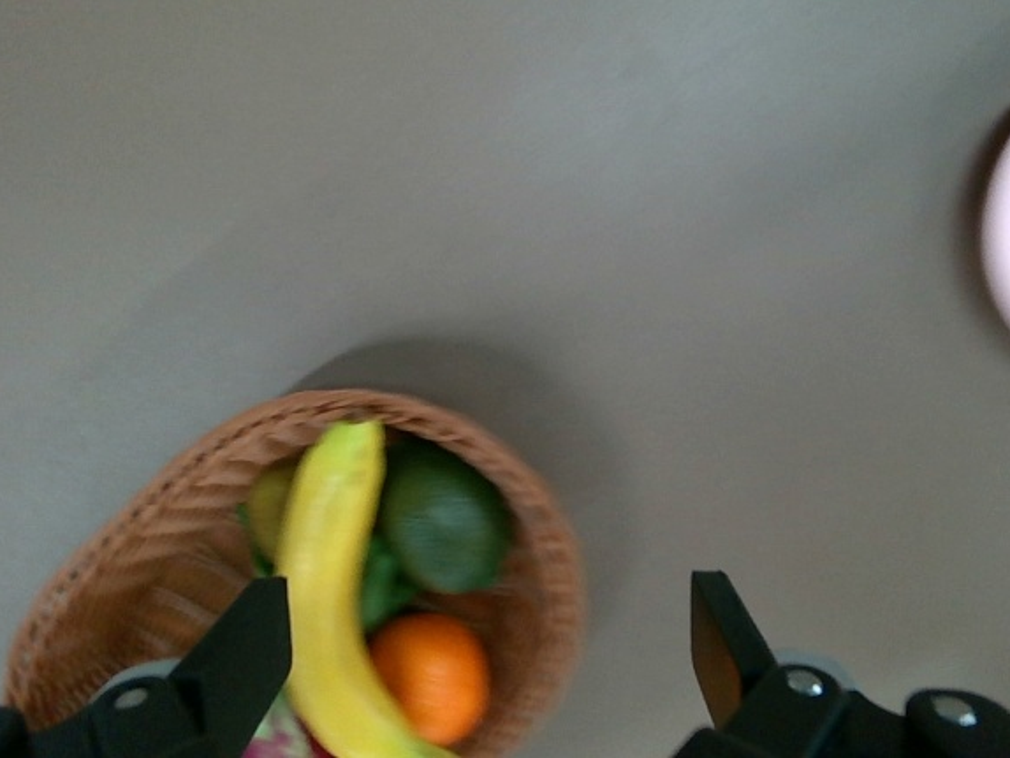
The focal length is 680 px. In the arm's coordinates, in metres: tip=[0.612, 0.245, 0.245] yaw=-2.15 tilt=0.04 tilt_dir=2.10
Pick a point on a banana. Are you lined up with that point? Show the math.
Banana: at (329, 574)
Where the gripper would land: (521, 373)
Gap right in the picture ≈ -0.092 m
Gap up in the picture ≈ -0.082 m
Picture right, in the arm's axes = (cos(yaw), sin(yaw)) = (cos(-2.15), sin(-2.15)) = (-0.547, -0.837)
Picture up, in the arm's axes = (-sin(yaw), cos(yaw)) = (0.837, -0.547)
Move = gap right × picture right + gap up × picture up = -0.092 × (-0.547, -0.837) + (-0.082) × (0.837, -0.547) = (-0.018, 0.122) m
Target = tip + move = (0.612, 0.245) + (-0.018, 0.122) = (0.594, 0.367) m
Distance to move = √((-0.018)² + 0.122²) = 0.123 m
Lined up (within 0.02 m)? 0.123 ≥ 0.02, so no
